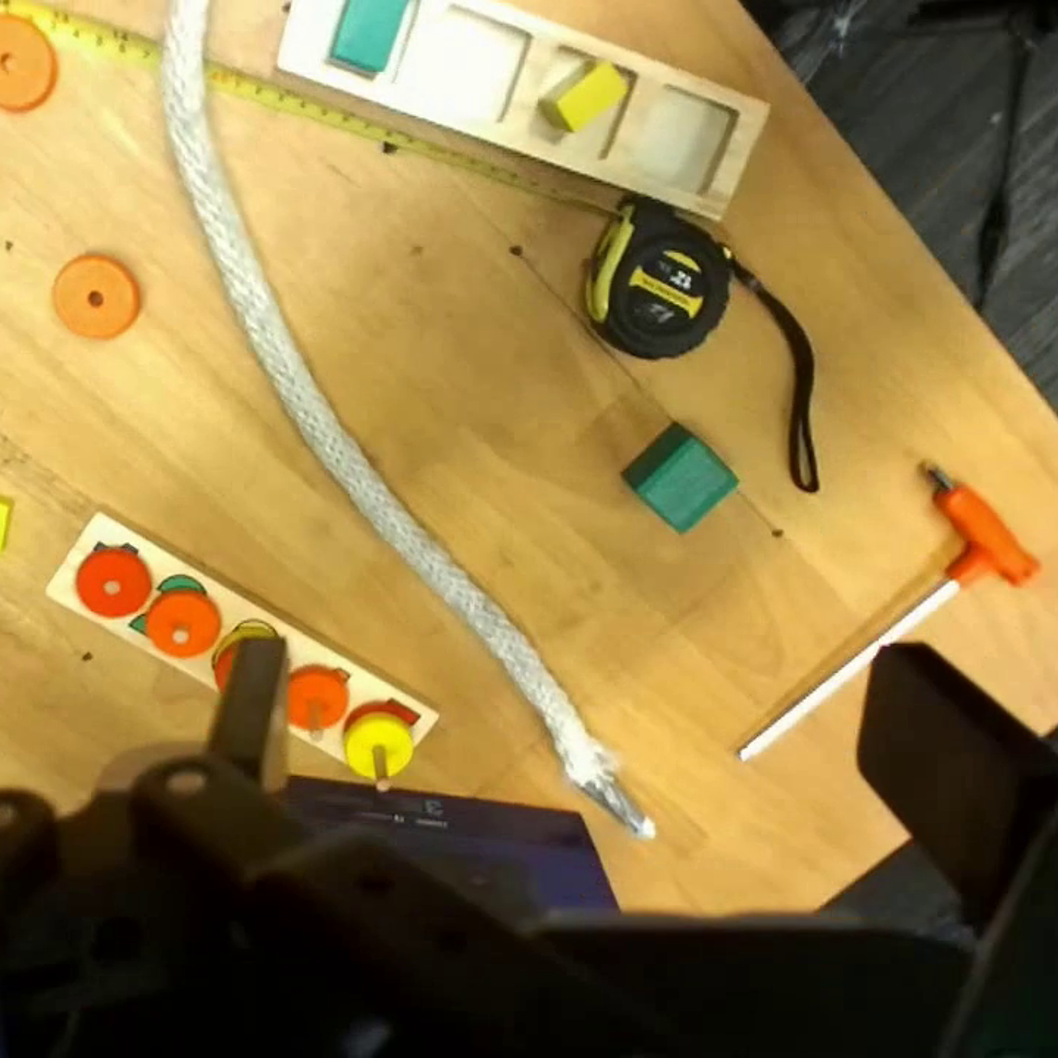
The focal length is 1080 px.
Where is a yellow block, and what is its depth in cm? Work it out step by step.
Position in the image: (572, 108)
Endpoints: (552, 121), (619, 73)
Size in the image = √((619 - 552)² + (121 - 73)²) = 82 px
True size ≈ 3.5 cm
Depth = focal length · true size / size in the image = 1080 · 3.5 / 82 = 46.1 cm
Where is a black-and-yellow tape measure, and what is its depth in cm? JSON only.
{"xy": [663, 269], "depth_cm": 47.7}
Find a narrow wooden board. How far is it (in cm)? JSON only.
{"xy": [487, 56], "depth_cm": 46.7}
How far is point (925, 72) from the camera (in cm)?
131.2
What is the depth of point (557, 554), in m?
0.565
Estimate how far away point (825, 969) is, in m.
0.090
